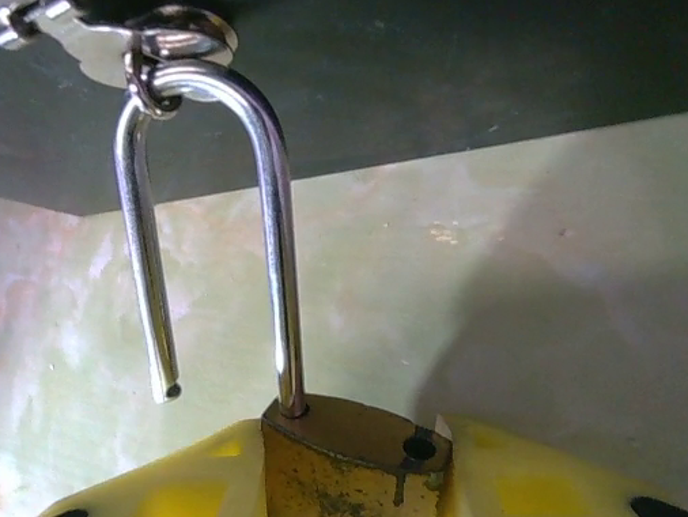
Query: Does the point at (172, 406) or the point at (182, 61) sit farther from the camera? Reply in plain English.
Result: Out of the point at (172, 406) and the point at (182, 61), the one further from the camera is the point at (172, 406).
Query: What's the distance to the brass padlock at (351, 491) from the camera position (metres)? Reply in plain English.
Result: The estimated depth of the brass padlock at (351, 491) from the camera is 0.077 m.
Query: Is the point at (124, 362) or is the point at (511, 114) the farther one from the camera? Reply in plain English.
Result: Of the point at (124, 362) and the point at (511, 114), the one sitting further away is the point at (124, 362).
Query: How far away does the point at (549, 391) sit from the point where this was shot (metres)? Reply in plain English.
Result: Relative to the camera, the point at (549, 391) sits at a depth of 0.089 m.
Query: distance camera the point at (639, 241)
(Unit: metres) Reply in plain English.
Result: From the viewpoint of this photo, the point at (639, 241) is 0.085 m away.
